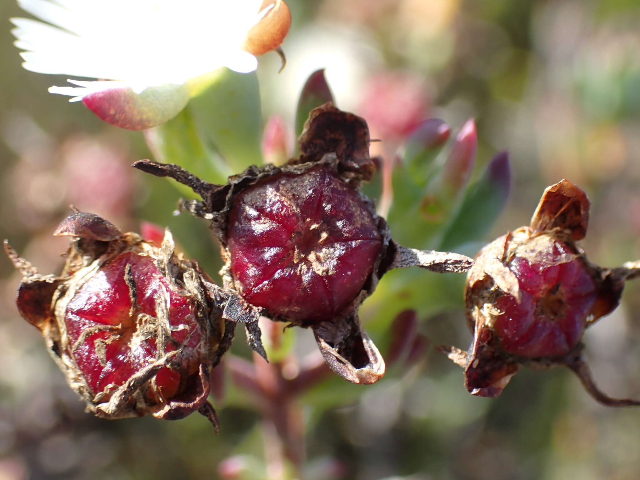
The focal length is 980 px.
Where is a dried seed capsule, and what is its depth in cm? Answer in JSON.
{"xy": [310, 238], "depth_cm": 4.9}
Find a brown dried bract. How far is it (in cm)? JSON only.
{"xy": [562, 210], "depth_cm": 5.1}
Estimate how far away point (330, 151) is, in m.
0.052
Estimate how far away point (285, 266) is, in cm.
4.9
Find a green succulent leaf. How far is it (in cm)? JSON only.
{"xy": [229, 116], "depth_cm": 6.0}
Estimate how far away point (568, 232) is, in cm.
5.2
